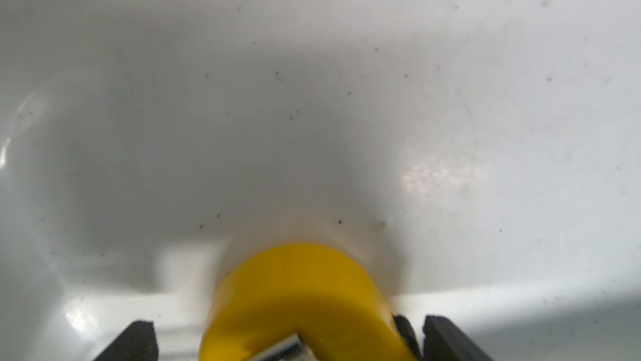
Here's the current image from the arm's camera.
Question: Robot, is the round yellow tape measure under 0.9 inches from your finger tips? Return a boolean.
Answer: True

